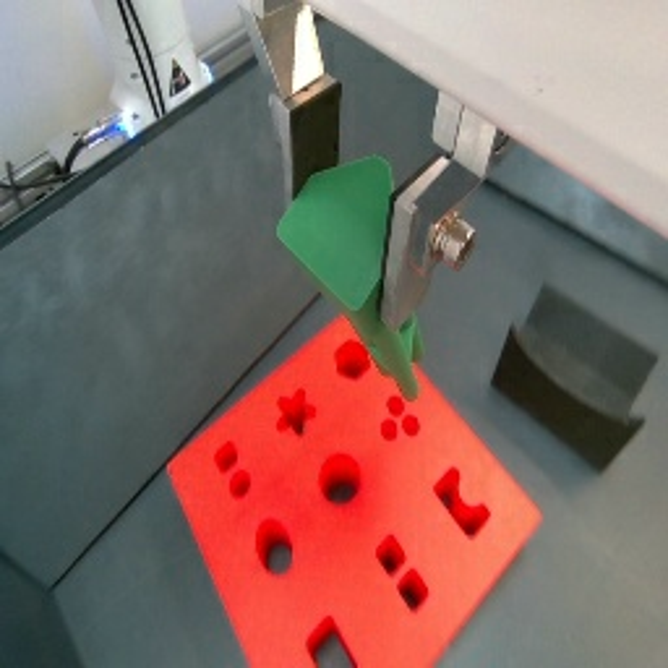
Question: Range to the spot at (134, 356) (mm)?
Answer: around 407 millimetres

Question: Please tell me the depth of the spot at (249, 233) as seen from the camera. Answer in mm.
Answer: around 467 millimetres

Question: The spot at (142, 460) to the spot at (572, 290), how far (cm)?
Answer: around 51.3 centimetres

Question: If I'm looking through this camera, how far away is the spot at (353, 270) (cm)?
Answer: around 13.1 centimetres

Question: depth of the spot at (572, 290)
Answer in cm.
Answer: around 49.6 centimetres

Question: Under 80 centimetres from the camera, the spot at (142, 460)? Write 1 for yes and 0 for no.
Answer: 1

